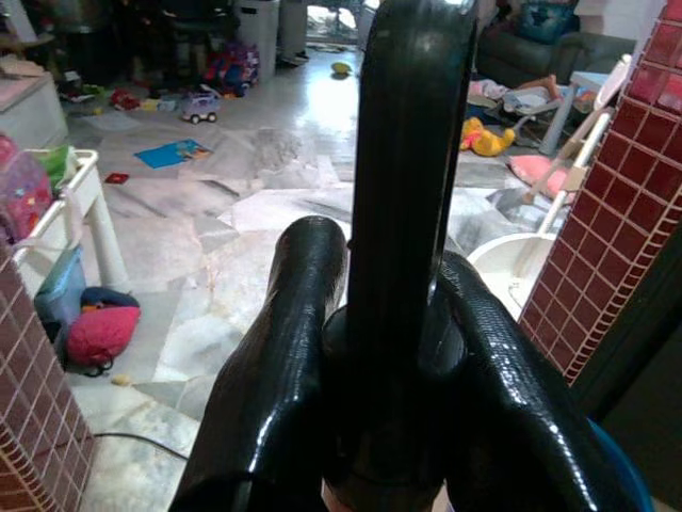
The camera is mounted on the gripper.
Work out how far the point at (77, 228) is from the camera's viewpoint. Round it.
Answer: around 0.87 meters
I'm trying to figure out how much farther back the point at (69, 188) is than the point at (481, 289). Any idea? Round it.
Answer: around 0.78 meters
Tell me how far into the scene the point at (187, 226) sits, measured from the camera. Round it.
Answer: around 1.44 meters
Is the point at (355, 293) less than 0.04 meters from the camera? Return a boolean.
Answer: false
